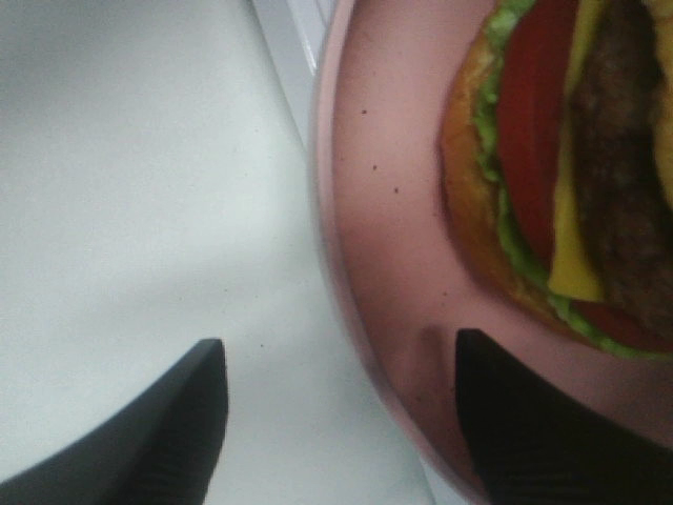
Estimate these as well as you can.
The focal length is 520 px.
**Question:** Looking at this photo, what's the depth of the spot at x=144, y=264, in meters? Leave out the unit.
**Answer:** 0.169

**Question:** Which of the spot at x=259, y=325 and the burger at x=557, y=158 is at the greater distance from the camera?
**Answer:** spot at x=259, y=325

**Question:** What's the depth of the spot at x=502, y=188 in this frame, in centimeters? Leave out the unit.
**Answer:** 11.6

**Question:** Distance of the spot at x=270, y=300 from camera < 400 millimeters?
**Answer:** yes

